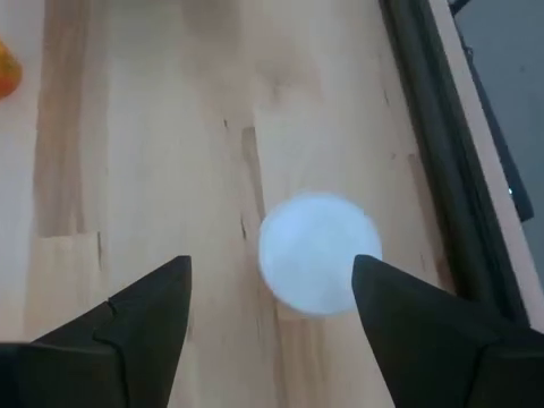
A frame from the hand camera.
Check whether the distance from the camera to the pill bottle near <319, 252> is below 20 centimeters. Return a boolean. true
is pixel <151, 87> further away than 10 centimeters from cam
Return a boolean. true
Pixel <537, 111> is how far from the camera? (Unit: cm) I'd say 127.7 centimeters.
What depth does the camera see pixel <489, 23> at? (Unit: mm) I'd say 1382 millimeters.
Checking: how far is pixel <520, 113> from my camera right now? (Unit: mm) Close to 1268 millimeters.
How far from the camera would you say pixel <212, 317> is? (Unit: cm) Approximately 18.7 centimeters.
